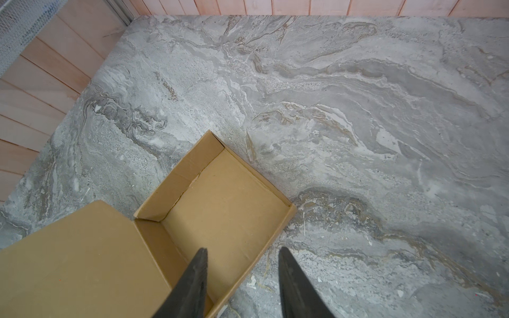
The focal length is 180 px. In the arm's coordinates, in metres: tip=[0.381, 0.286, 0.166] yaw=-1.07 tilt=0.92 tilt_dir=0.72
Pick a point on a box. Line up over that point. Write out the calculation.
Box: at (99, 265)
Going straight down, the gripper lands at: (271, 247)
Offset right in the image ≈ -0.183 m
Offset up in the image ≈ -0.015 m
Image right, in the arm's axes = (cos(yaw), sin(yaw)) = (cos(-1.07), sin(-1.07)) = (0.480, -0.877)
Image up, in the arm's axes = (-sin(yaw), cos(yaw)) = (0.877, 0.480)
Move = offset right * image right + offset up * image up = -0.183 * (0.480, -0.877) + (-0.015) * (0.877, 0.480) = (-0.101, 0.153) m
Goal = tip + move = (0.381, 0.286) + (-0.101, 0.153) = (0.280, 0.439) m
Length of the move = sqrt((-0.101)^2 + 0.153^2) = 0.183 m
Already lined up (within 0.02 m)? 0.183 >= 0.02, so no
